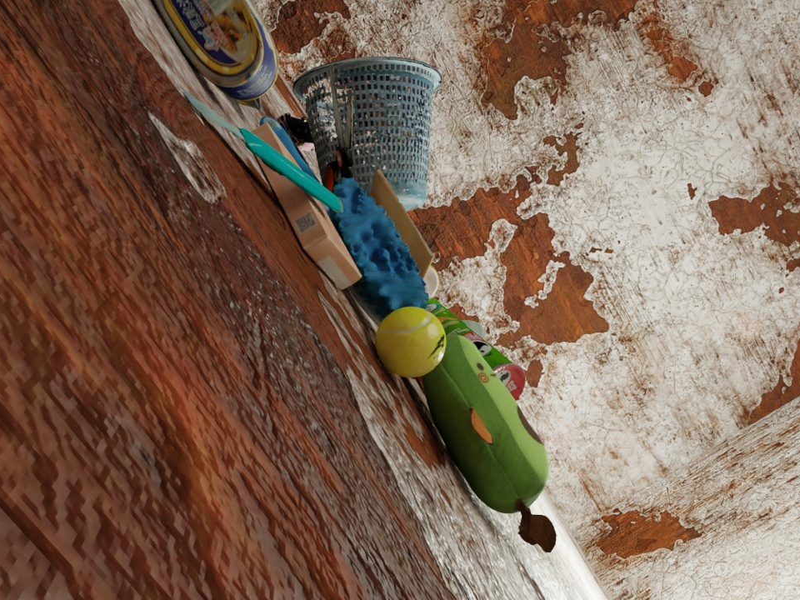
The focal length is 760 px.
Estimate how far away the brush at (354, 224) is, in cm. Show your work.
Edge pixels: (268, 118), (378, 321)
Physical size across the line of sight ≈ 24.6 cm
Apparent size = √((378 - 268)² + (321 - 118)²) = 231 px
Distance from the camera = focal length · physical size / apparent size = 760 · 24.6 / 231 = 80.9 cm
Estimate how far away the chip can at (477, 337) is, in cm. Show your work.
Edge pixels: (431, 297), (524, 388)
Physical size across the line of sight ≈ 18.5 cm
Apparent size = √((524 - 431)² + (388 - 297)²) = 130 px
Distance from the camera = focal length · physical size / apparent size = 760 · 18.5 / 130 = 108.2 cm
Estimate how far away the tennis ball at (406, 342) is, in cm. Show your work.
Edge pixels: (410, 306), (410, 378)
Physical size across the line of sight ≈ 6.6 cm
Apparent size = 378 - 306 = 72 px
Distance from the camera = focal length · physical size / apparent size = 760 · 6.6 / 72 = 69.7 cm
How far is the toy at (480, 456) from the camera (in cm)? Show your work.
Edge pixels: (439, 364), (554, 543)
Physical size across the line of sight ≈ 22.0 cm
Apparent size = √((554 - 439)² + (543 - 364)²) = 213 px
Distance from the camera = focal length · physical size / apparent size = 760 · 22.0 / 213 = 78.5 cm
